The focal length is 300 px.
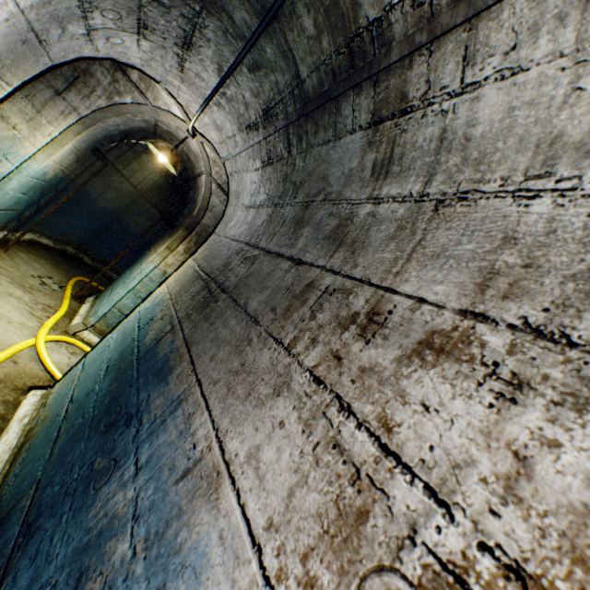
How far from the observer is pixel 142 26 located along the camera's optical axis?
80.2 inches

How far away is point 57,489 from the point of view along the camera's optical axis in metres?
1.30

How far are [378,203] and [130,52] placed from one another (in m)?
2.61

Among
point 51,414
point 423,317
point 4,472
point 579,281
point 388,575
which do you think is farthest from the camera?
point 51,414

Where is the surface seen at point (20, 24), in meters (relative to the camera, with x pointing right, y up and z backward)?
(-1.57, 1.55, -1.69)

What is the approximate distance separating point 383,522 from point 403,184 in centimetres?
97

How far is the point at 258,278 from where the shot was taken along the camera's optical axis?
60.6 inches

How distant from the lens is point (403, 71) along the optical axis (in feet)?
3.44

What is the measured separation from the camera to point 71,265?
6.59 metres

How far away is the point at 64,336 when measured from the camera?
152 inches

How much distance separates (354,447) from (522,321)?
421mm

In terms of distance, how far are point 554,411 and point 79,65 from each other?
5.17m

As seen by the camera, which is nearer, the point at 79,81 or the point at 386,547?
the point at 386,547

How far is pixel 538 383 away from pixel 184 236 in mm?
4785

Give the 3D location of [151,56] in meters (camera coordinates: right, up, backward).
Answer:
(-1.17, 1.95, -2.41)

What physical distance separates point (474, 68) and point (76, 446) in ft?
7.37

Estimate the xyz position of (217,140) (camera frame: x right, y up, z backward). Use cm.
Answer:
(-85, 168, -322)

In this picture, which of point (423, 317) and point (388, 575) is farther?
point (423, 317)

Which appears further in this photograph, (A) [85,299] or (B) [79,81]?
(A) [85,299]

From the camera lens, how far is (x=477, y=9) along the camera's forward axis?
792 millimetres

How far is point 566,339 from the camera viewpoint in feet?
1.68

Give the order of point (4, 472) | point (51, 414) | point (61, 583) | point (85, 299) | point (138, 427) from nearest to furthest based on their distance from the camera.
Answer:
1. point (61, 583)
2. point (138, 427)
3. point (4, 472)
4. point (51, 414)
5. point (85, 299)

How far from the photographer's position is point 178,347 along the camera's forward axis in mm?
1577
